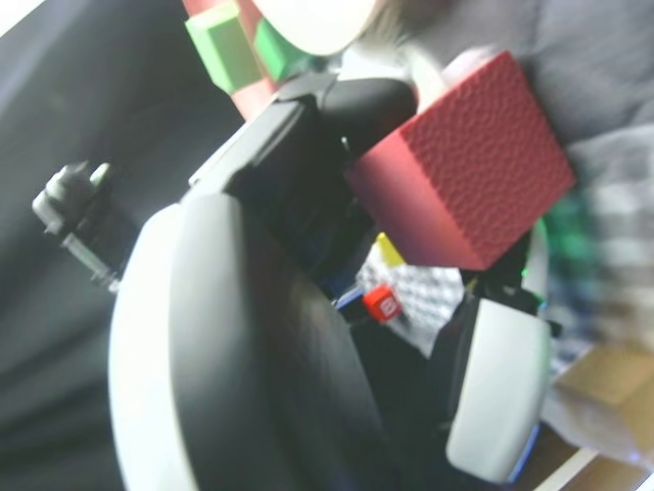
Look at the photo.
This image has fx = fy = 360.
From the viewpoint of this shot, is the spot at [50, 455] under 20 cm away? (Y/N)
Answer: N.
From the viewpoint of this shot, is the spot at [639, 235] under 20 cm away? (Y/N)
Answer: Y.
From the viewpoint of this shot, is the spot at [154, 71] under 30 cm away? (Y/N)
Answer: N.
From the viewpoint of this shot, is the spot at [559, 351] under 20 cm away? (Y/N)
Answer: Y.
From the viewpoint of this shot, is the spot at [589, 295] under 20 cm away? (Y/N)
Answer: Y.
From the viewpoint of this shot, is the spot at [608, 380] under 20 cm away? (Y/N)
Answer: Y.
